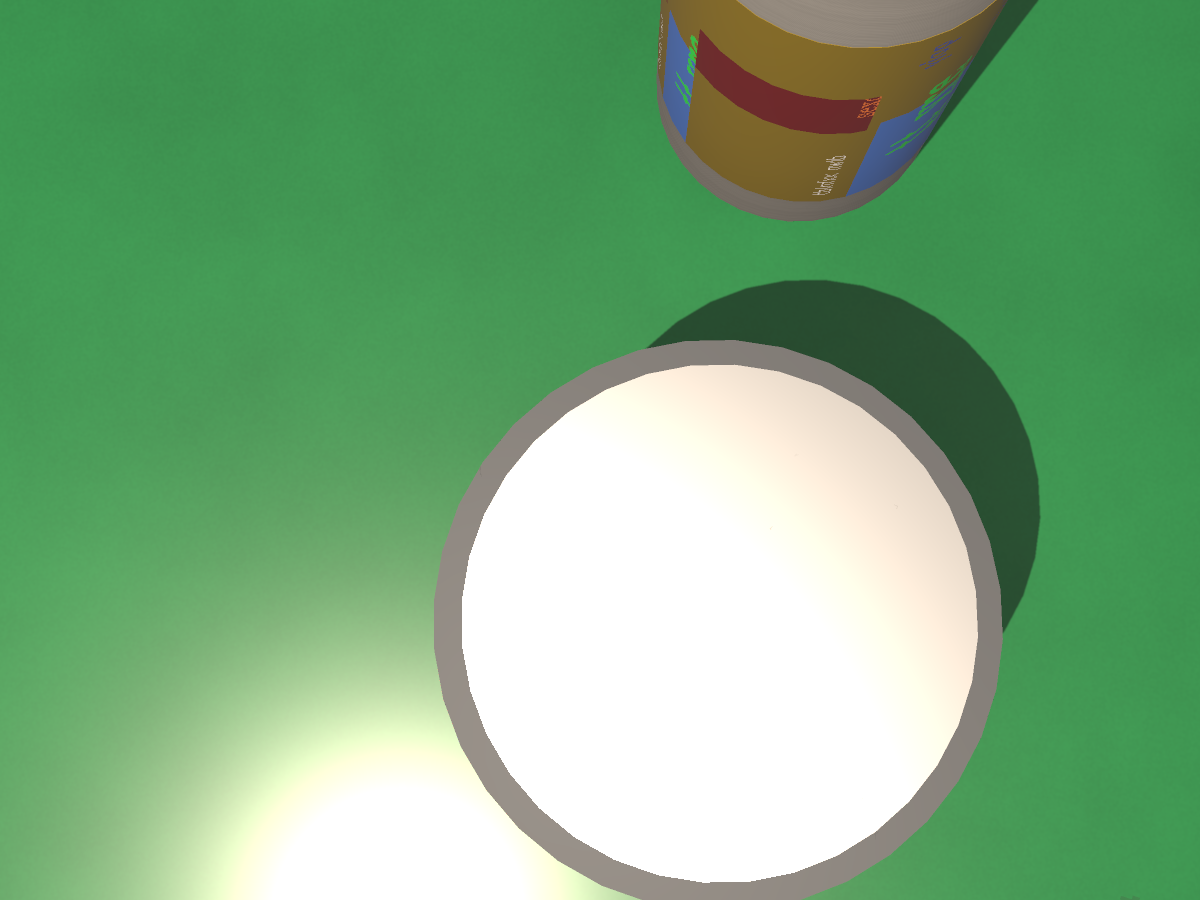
3D distance between the can @ <718, 624> and the surface at <709, 7>: 3.7 inches
the surface at <719, 749> to the surface at <819, 7> straight line: 3.9 inches
closer to camera (the surface at <1020, 665> vs the can @ <718, 624>): the can @ <718, 624>
